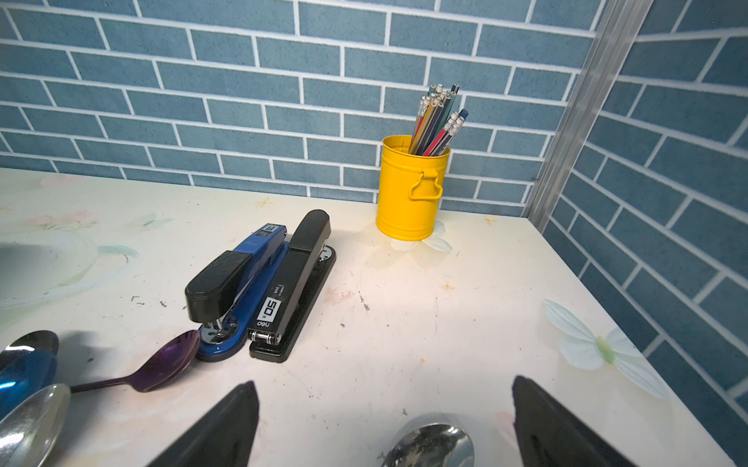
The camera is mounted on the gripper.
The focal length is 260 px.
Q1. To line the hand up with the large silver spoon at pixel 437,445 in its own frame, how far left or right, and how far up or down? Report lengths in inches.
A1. 1.7 inches to the right / 4.3 inches down

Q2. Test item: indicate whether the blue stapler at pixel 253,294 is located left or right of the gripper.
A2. left

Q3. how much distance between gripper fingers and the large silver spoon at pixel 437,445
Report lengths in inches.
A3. 4.9 inches

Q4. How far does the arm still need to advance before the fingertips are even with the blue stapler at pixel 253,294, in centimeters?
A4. 14.9 centimeters

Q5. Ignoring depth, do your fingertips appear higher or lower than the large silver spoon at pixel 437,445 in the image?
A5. higher

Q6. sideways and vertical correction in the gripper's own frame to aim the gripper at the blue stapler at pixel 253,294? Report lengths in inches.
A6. 4.9 inches to the left / 3.0 inches down

